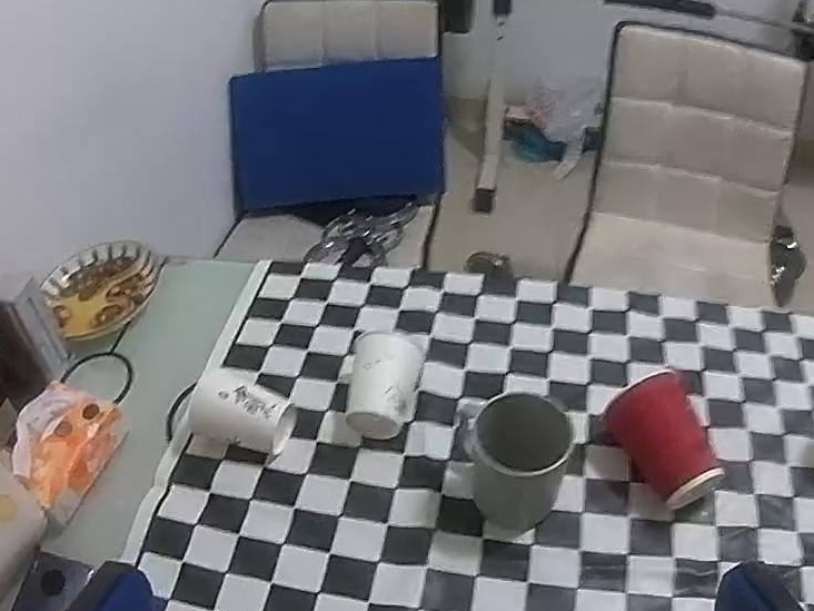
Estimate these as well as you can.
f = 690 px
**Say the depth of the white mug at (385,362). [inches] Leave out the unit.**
26.8

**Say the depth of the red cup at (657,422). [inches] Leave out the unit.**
24.1

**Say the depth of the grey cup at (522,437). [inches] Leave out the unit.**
24.3

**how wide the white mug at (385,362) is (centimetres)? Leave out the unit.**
6.8

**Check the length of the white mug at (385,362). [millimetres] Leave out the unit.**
107

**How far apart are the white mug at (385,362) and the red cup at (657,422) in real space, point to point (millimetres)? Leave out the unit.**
271

